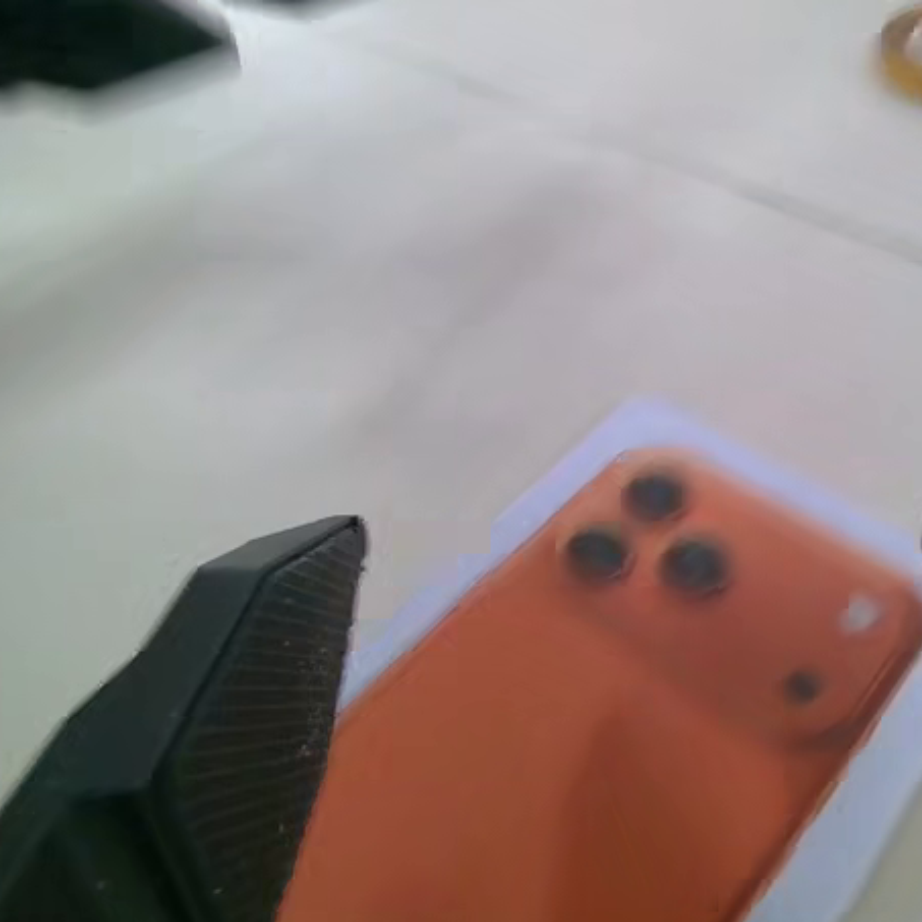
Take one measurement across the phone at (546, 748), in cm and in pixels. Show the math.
Actual size ≈ 8.1 cm
Endpoints: (406, 655), (758, 890)
Apparent size = √((758 - 406)² + (890 - 655)²) = 423 px
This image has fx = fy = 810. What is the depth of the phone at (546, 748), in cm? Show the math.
Depth = focal length · actual size / apparent size = 810 · 8.1 / 423 = 15.5 cm
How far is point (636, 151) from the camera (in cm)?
33.8
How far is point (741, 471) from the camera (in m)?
0.213
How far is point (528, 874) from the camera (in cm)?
13.3
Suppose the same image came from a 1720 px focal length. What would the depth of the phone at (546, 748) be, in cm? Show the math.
Depth = focal length · actual size / apparent size = 1720 · 8.1 / 423 = 32.9 cm
